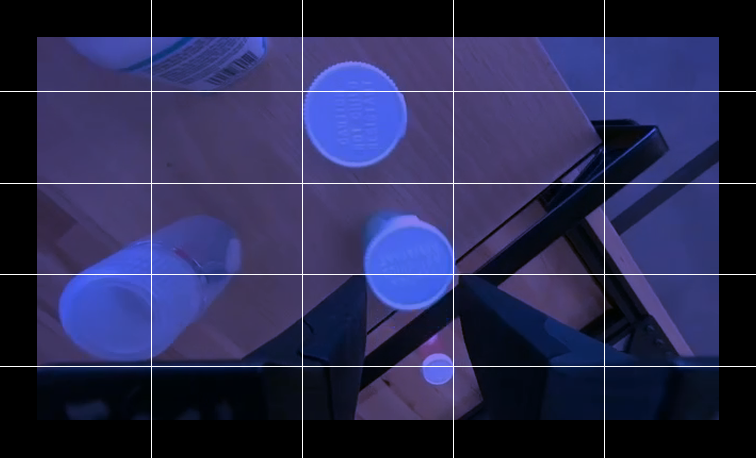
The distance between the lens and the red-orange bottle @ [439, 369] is 11.4 in.
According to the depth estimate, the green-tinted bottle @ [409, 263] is 3.9 in from the camera.
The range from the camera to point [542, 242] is 5.2 in.
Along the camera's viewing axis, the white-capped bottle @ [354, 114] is 3.5 in out.
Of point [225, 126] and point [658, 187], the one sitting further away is point [658, 187].
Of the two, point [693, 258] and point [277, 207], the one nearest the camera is point [277, 207].
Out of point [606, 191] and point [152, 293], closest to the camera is point [152, 293].
